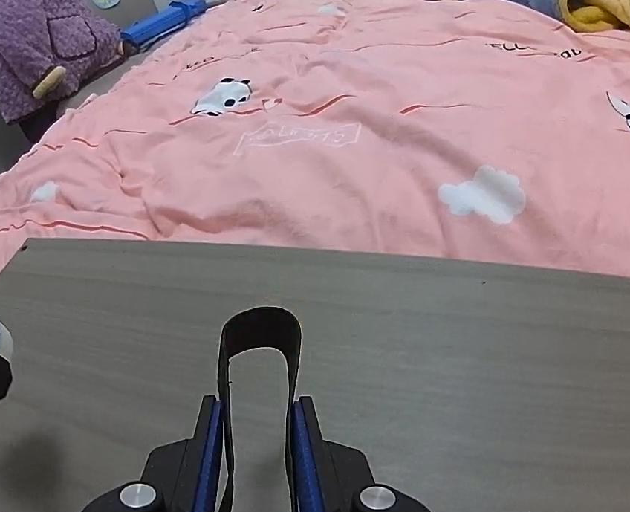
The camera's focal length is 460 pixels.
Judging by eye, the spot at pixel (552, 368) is 17 centimetres from the camera.
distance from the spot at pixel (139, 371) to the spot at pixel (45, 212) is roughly 42 centimetres
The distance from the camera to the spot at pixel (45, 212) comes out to 51 centimetres.
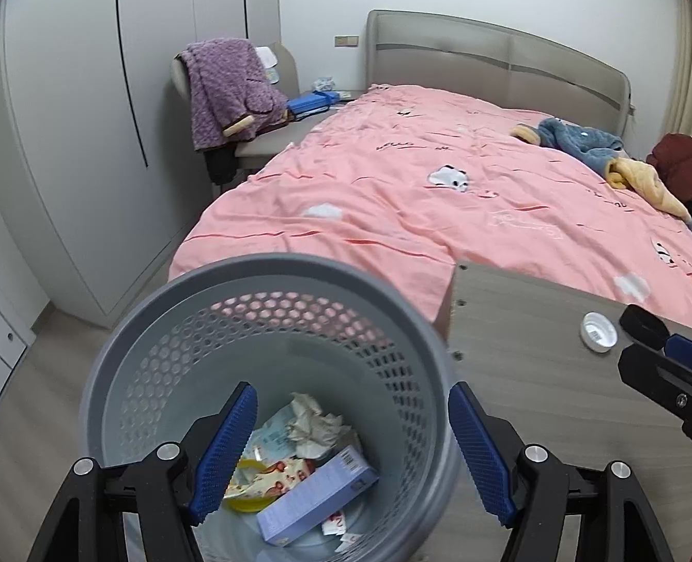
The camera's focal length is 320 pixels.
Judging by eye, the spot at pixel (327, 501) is 28 centimetres from the camera.
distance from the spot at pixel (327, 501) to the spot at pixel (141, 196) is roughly 133 centimetres
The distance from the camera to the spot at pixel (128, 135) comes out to 95 centimetres.
